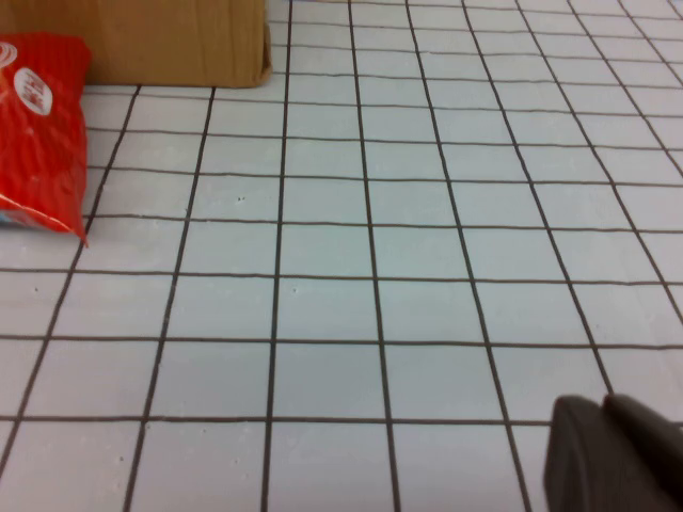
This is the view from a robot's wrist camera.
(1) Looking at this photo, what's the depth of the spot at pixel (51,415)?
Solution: around 25.5 cm
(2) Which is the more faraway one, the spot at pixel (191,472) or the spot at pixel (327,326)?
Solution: the spot at pixel (327,326)
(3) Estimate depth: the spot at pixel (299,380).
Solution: around 27.4 cm
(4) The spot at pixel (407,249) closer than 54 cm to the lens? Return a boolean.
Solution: true
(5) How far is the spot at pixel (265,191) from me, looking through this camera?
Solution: around 36.0 cm
